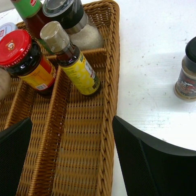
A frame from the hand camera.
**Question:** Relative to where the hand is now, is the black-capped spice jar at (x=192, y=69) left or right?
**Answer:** right

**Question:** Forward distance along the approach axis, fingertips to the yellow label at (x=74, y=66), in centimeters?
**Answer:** roughly 9.9 cm

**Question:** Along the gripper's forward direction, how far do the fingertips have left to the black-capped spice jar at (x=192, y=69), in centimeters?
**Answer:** roughly 6.2 cm

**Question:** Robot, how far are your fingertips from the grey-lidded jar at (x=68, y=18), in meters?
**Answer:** roughly 0.175 m

